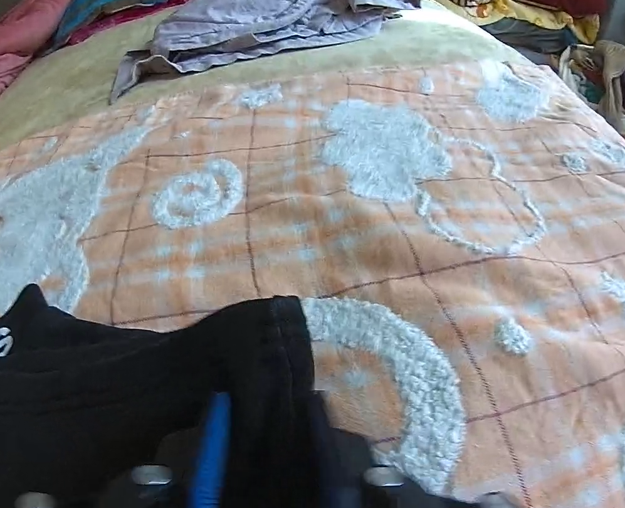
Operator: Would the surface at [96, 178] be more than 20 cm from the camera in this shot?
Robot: Yes
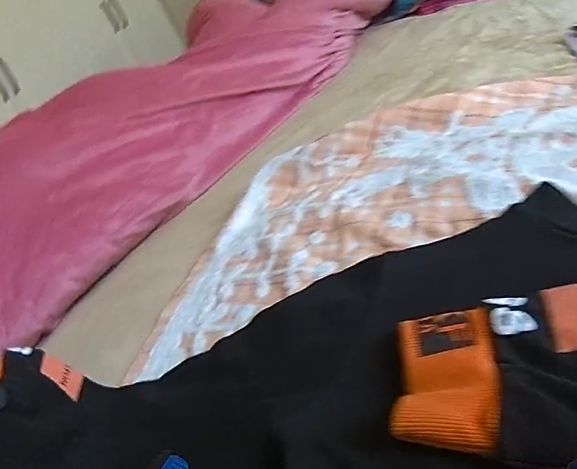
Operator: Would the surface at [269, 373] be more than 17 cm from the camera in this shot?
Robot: Yes
